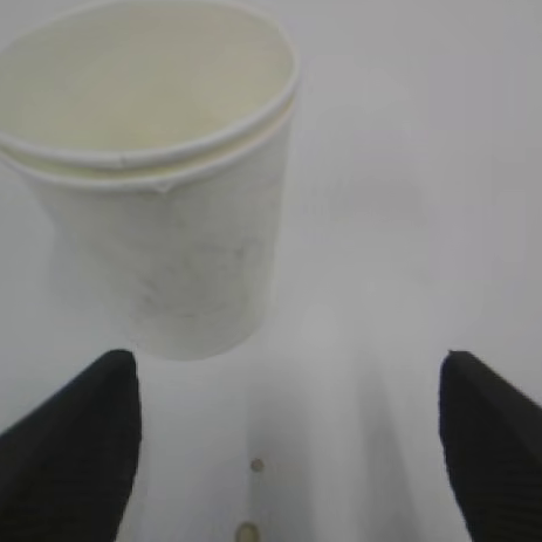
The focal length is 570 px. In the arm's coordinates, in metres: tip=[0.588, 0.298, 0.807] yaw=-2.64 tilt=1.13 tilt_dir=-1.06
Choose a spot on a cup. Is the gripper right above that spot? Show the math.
Cup: at (156, 179)
Where the gripper would land: (291, 487)
Gap right in the picture ≈ -0.027 m
Gap up in the picture ≈ 0.031 m
Picture right, in the arm's axes = (cos(yaw), sin(yaw)) = (cos(-2.64), sin(-2.64)) = (-0.877, -0.481)
Picture up, in the arm's axes = (-sin(yaw), cos(yaw)) = (0.481, -0.877)
Move = gap right × picture right + gap up × picture up = -0.027 × (-0.877, -0.481) + 0.031 × (0.481, -0.877) = (0.039, -0.014) m
Target = tip + move = (0.588, 0.298) + (0.039, -0.014) = (0.627, 0.284) m
Length of the move = √(0.039² + (-0.014)²) = 0.041 m
Lined up (within 0.02 m)? 0.041 ≥ 0.02, so no
